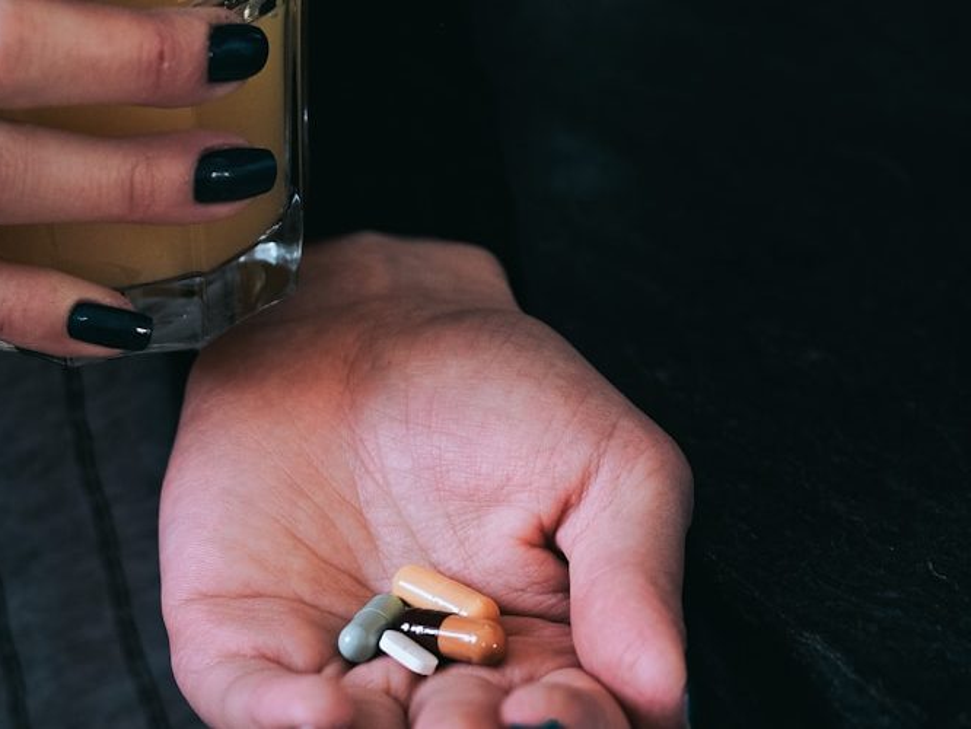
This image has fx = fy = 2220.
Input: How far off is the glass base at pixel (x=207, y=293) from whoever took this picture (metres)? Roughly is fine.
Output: I'd say 0.39m.
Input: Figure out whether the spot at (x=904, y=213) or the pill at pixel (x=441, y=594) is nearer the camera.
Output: That's the pill at pixel (x=441, y=594).
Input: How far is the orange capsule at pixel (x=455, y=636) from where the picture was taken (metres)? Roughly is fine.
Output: 0.35m, roughly.
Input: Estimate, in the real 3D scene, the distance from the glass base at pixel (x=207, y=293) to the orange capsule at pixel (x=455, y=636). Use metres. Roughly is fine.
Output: Straight line: 0.08m.
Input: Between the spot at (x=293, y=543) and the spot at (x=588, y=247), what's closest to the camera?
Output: The spot at (x=293, y=543) is in front.
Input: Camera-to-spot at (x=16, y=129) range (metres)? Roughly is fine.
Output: I'd say 0.35m.
